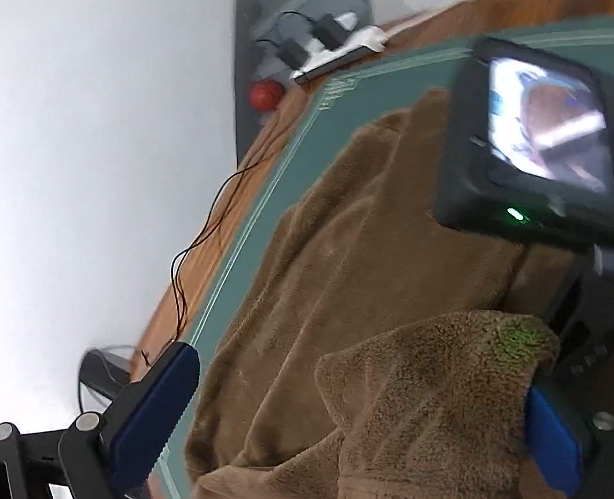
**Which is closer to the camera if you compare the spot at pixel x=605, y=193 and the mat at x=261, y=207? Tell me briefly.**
Should be the spot at pixel x=605, y=193.

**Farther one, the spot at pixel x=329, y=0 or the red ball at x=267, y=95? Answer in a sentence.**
The red ball at x=267, y=95 is deeper.

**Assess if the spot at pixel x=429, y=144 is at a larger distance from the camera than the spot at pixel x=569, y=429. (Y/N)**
Y

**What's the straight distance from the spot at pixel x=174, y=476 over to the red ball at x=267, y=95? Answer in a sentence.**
The distance is about 193.3cm.

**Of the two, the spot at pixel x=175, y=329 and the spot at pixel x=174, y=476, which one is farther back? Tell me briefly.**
Farther: the spot at pixel x=175, y=329

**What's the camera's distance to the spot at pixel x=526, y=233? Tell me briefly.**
About 10.1cm.

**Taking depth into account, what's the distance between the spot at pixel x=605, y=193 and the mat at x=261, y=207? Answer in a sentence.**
I get 53.4cm.

